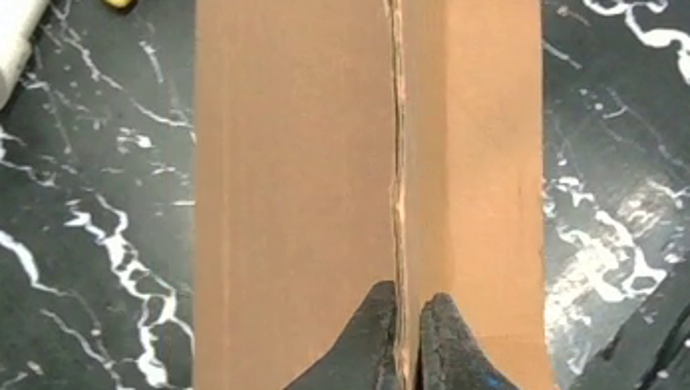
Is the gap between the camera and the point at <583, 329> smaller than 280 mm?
no
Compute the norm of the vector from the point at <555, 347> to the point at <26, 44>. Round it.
around 35 cm
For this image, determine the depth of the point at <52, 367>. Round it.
around 49 cm
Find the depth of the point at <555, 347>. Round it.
around 51 cm
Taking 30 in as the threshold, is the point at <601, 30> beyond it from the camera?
no
